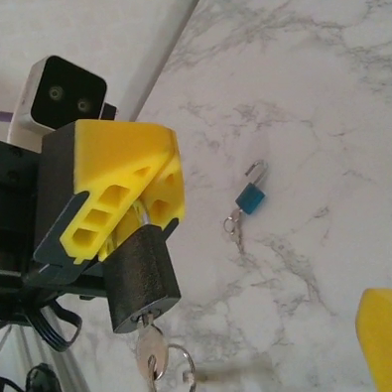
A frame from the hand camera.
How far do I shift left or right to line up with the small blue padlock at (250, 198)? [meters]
Approximately 0.08 meters to the right.
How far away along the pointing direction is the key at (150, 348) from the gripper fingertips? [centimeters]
I'd say 2 centimeters.
